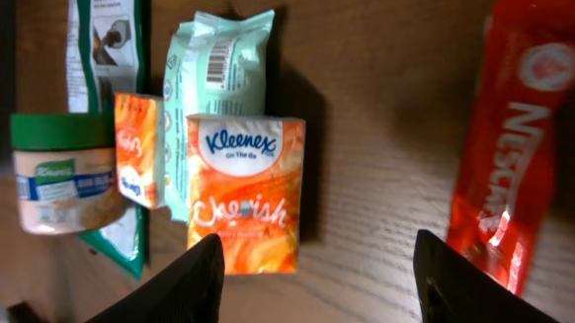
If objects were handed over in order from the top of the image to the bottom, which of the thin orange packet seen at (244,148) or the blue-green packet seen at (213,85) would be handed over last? the thin orange packet
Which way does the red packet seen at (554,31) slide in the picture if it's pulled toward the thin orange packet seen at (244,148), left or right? left
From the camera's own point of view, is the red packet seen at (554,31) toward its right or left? right
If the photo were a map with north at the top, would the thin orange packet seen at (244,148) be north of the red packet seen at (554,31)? no
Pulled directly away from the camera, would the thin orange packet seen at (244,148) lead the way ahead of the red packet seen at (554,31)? yes
